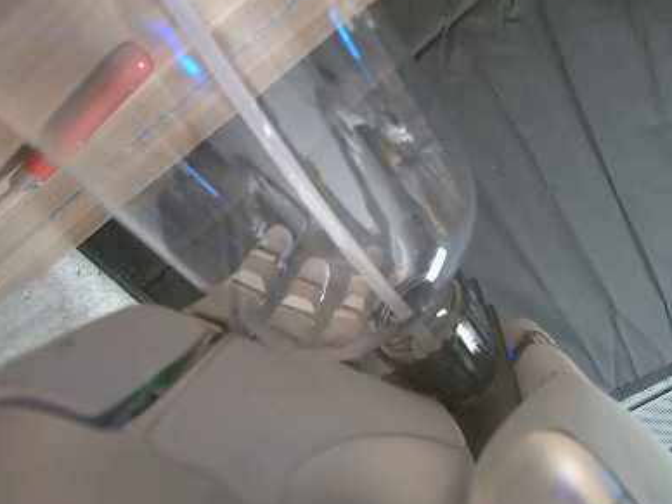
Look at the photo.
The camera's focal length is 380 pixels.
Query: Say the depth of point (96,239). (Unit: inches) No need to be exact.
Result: Estimated at 28 inches.
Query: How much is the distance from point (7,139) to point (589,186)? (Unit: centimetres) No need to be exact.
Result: Roughly 69 centimetres.
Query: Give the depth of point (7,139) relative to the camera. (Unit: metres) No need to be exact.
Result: 0.20 metres.
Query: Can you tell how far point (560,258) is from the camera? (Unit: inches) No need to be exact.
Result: Maybe 25 inches.
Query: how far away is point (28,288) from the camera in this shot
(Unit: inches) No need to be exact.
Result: Depth: 26 inches.
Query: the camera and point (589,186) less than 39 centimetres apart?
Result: no
